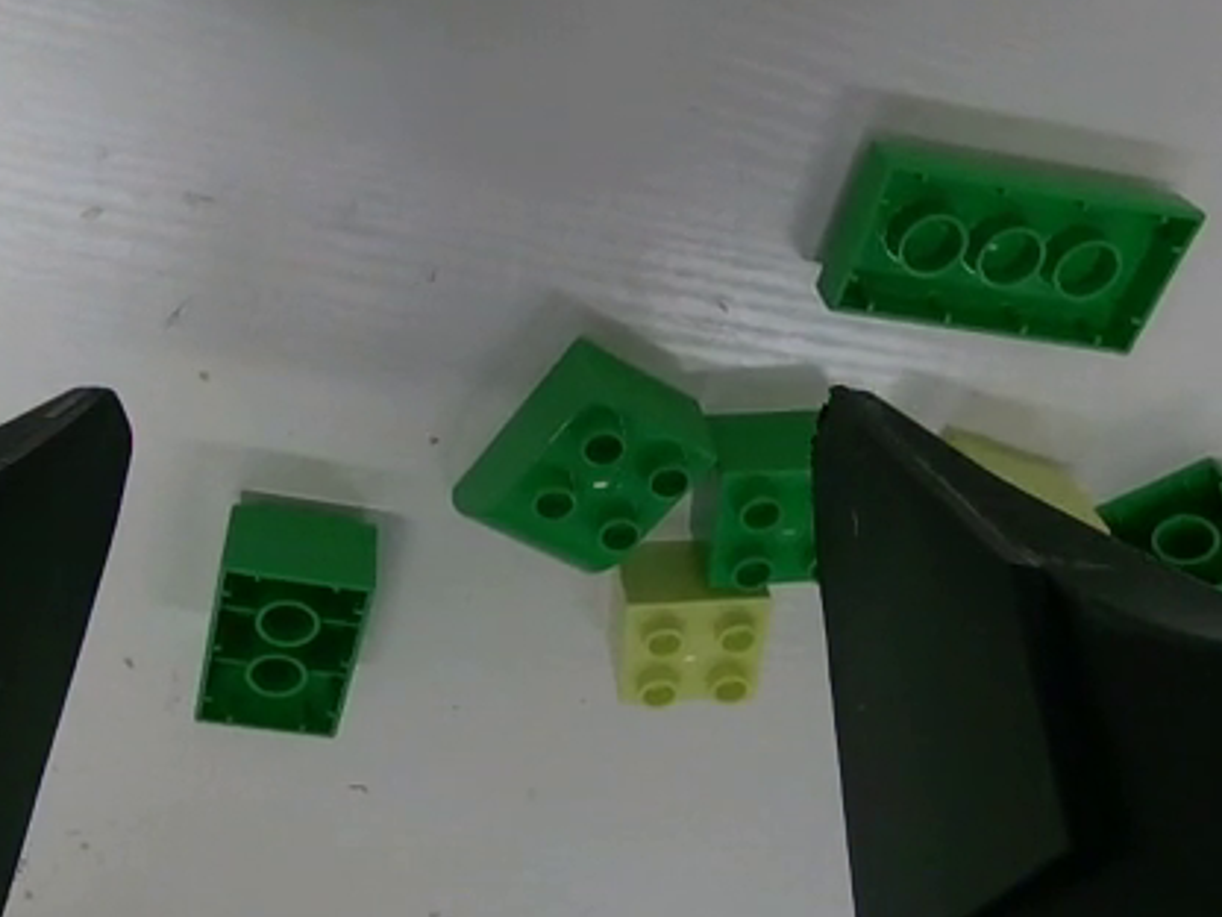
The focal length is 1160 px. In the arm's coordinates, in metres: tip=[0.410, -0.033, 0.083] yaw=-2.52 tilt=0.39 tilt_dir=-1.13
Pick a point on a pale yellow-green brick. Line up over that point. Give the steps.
Pale yellow-green brick: pixel (688, 642)
Spot straight below the gripper: (417, 194)
Error right in the picture ≈ 0.056 m
Error up in the picture ≈ -0.100 m
Picture right, in the arm's axes = (cos(yaw), sin(yaw)) = (cos(-2.52), sin(-2.52)) = (-0.813, -0.582)
Picture up, in the arm's axes = (-sin(yaw), cos(yaw)) = (0.582, -0.813)
Move = error right × picture right + error up × picture up = 0.056 × (-0.813, -0.582) + (-0.100) × (0.582, -0.813) = (-0.104, 0.049) m
Goal = tip + move = (0.410, -0.033) + (-0.104, 0.049) = (0.306, 0.016) m
Length of the move = √((-0.104)² + 0.049²) = 0.115 m
Already lined up (within 0.02 m)? 0.115 ≥ 0.02, so no
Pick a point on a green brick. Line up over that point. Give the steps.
Green brick: pixel (962, 239)
Spot straight below the gripper: (417, 194)
Error right in the picture ≈ 0.099 m
Error up in the picture ≈ -0.006 m
Picture right, in the arm's axes = (cos(yaw), sin(yaw)) = (cos(-2.52), sin(-2.52)) = (-0.813, -0.582)
Picture up, in the arm's axes = (-sin(yaw), cos(yaw)) = (0.582, -0.813)
Move = error right × picture right + error up × picture up = 0.099 × (-0.813, -0.582) + (-0.006) × (0.582, -0.813) = (-0.084, -0.053) m
Goal = tip + move = (0.410, -0.033) + (-0.084, -0.053) = (0.326, -0.086) m
Length of the move = √((-0.084)² + (-0.053)²) = 0.099 m
Already lined up (within 0.02 m)? 0.099 ≥ 0.02, so no
